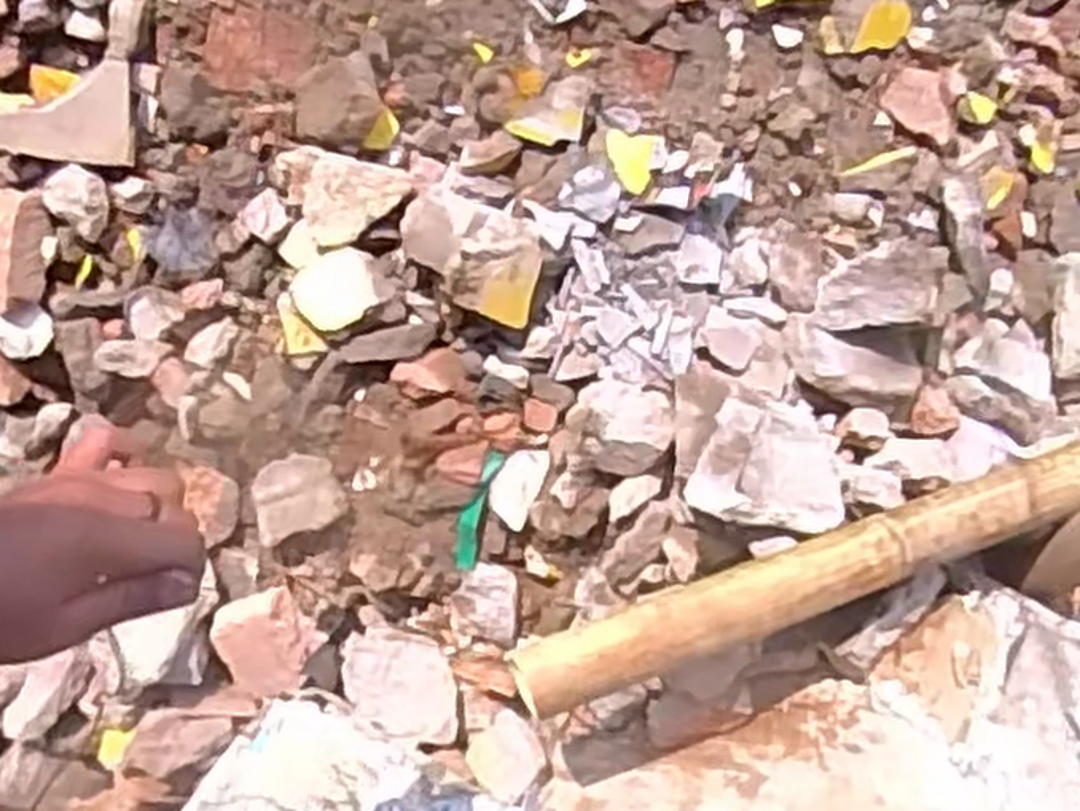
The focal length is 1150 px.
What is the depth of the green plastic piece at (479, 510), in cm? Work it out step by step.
Endpoints: (495, 449), (462, 573)
Real size ≈ 12.4 cm
Apparent size = √((495 - 462)² + (573 - 449)²) = 128 px
Distance from the camera = focal length · real size / apparent size = 1150 · 12.4 / 128 = 111.4 cm
